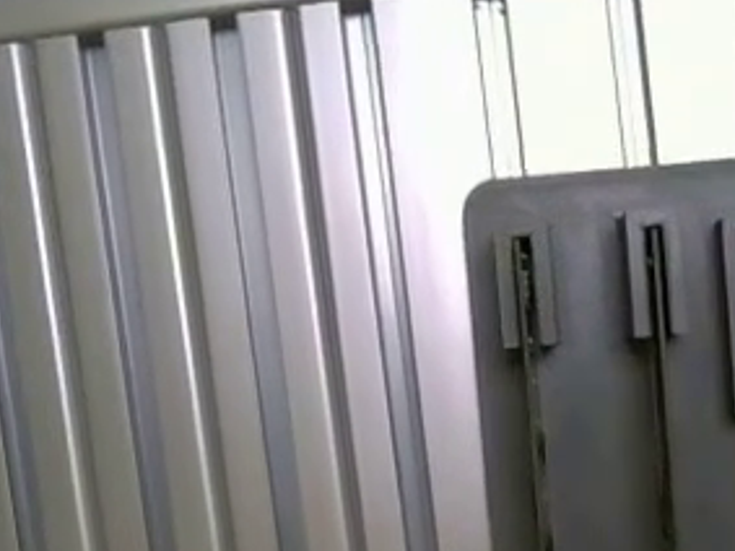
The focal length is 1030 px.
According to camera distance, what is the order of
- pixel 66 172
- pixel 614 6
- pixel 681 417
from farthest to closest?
pixel 66 172
pixel 614 6
pixel 681 417

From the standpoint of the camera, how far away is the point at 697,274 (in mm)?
291

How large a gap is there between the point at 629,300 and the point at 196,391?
13.4 cm

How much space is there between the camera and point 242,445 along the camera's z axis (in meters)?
0.318

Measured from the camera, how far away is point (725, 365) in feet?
0.947

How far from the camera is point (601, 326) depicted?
0.970 feet

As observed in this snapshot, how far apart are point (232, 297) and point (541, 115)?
0.108m

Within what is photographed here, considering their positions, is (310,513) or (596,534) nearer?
(596,534)

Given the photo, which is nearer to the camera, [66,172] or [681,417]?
[681,417]

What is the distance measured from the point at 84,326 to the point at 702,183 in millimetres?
192

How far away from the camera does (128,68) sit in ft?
1.088

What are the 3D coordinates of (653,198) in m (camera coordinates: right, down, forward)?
(0.084, -0.023, 0.297)

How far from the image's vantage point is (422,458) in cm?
31.0

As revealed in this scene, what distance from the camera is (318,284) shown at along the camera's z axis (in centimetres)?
31.9

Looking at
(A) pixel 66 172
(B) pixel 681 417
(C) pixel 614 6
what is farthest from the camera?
(A) pixel 66 172

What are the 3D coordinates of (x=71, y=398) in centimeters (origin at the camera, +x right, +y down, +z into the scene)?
(-9.0, 3.9, 32.8)

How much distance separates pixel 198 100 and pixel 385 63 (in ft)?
0.189

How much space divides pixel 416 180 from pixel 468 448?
0.082 metres

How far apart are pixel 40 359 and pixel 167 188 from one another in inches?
2.59

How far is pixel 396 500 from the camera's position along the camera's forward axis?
30.9 cm

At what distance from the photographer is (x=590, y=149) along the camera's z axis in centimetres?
30.8

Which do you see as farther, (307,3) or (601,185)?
(307,3)

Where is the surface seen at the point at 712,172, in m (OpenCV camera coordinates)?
(0.101, -0.031, 0.295)
